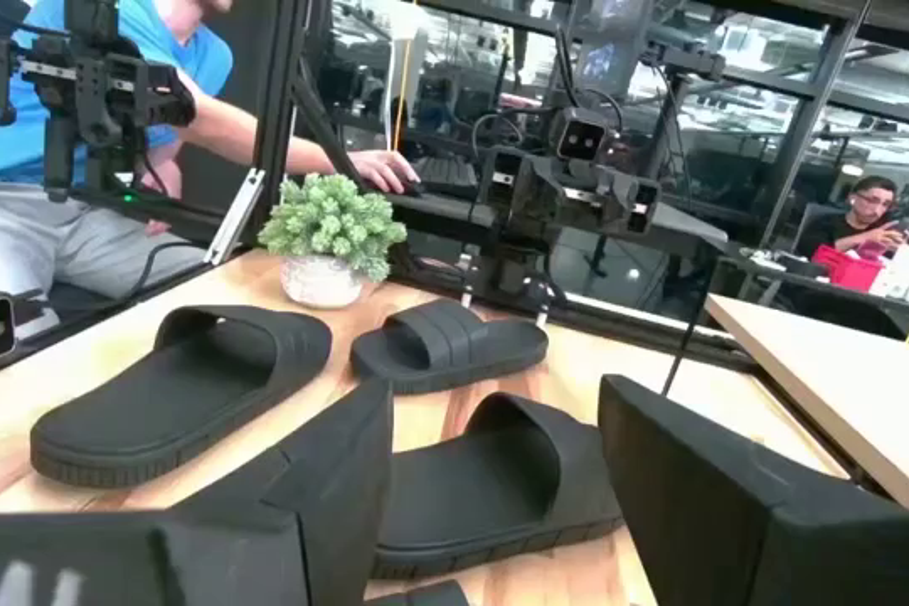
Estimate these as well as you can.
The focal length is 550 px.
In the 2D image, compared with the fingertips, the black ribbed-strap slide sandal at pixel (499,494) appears lower.
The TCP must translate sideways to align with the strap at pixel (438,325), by 24 mm left.
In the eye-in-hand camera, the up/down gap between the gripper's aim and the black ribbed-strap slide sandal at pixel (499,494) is 183 mm down.
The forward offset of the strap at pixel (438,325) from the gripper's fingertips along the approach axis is 384 mm.
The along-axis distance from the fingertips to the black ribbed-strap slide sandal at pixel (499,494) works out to 191 mm.
